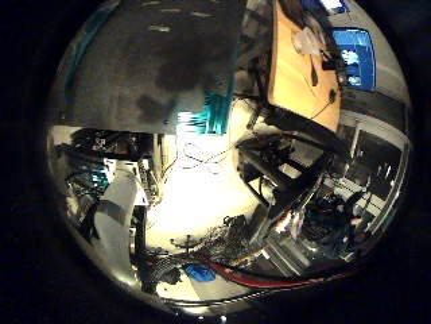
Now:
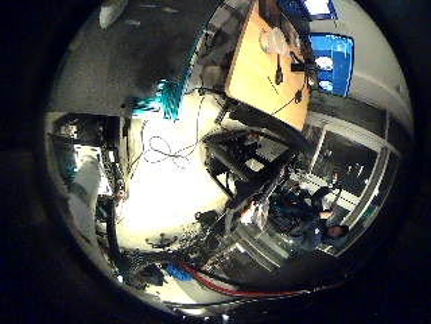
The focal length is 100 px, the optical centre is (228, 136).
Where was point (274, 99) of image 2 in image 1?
[312, 102]
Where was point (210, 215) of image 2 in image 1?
[239, 219]
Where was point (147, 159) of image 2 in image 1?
[181, 166]
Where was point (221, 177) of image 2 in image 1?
[254, 183]
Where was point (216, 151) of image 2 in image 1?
[250, 157]
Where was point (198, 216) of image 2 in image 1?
[226, 220]
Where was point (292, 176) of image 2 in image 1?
[326, 181]
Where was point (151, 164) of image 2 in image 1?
[184, 169]
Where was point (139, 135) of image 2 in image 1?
[173, 142]
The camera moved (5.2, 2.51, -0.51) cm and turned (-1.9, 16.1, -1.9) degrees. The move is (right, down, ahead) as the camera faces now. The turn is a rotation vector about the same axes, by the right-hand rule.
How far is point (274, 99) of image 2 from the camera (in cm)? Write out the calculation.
Same point in image 1: (312, 102)
Lens distortion: too large to triangulate
Depth by eye: about 49.2 cm
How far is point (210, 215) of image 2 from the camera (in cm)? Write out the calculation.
Same point in image 1: (239, 219)
Lens distortion: too large to triangulate
Depth by eye: about 165.1 cm
